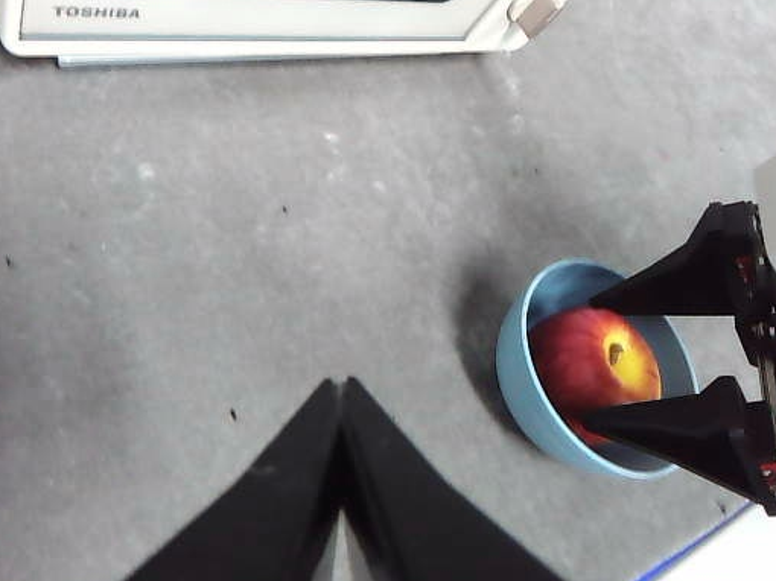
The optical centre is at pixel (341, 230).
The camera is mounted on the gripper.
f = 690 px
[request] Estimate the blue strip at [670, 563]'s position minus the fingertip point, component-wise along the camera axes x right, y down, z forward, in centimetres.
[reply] (18.8, 16.2, 27.6)
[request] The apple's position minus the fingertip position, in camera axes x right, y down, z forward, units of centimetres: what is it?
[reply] (13.1, 3.9, 23.8)
